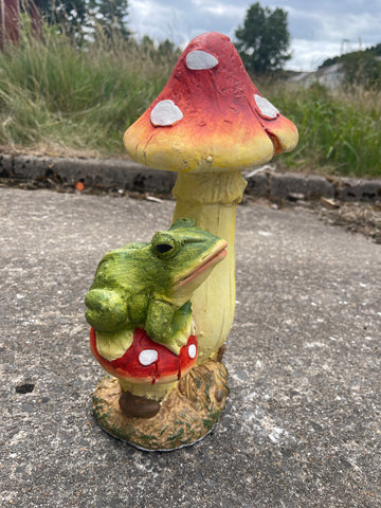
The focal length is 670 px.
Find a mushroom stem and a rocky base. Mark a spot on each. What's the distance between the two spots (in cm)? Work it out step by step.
Mushroom stem: at (219, 222), depth ≈ 66.7 cm
Rocky base: at (173, 412), depth ≈ 65.8 cm
Difference in the image plane ≈ 19.1 cm
Depth difference = 66.7 - 65.8 = 0.9 cm
Distance = √(difference in the image plane² + depth difference²) = √(19.1² + 0.9²) = 19.1 cm
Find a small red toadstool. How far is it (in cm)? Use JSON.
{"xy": [148, 360], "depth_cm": 59.5}
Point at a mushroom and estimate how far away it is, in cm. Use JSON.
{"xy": [210, 156], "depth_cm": 59.7}
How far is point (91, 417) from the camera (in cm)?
69.6
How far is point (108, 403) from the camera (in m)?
0.677
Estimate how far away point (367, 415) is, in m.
0.742
